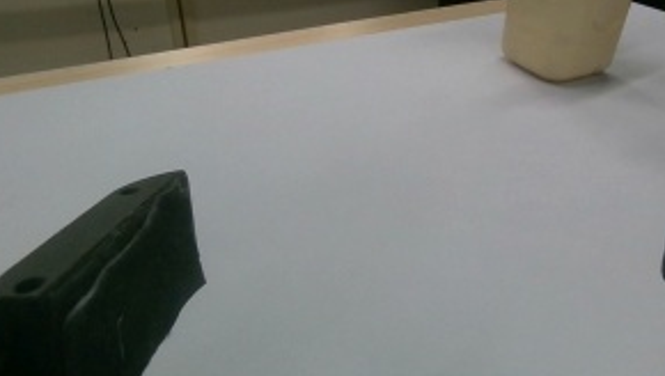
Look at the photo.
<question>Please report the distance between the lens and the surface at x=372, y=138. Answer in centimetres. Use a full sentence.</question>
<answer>Measured from the camera, the surface at x=372, y=138 is 33.5 cm away.</answer>
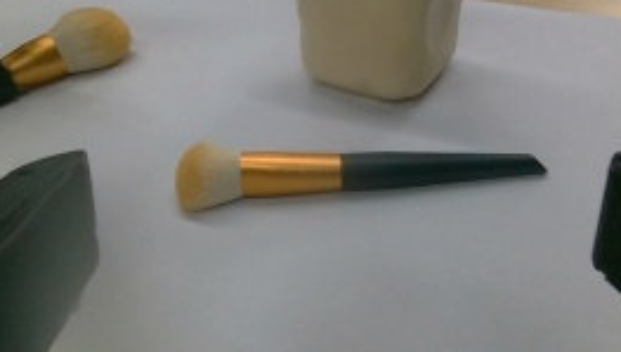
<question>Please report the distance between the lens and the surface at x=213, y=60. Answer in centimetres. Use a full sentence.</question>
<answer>Measured from the camera, the surface at x=213, y=60 is 35.6 cm away.</answer>
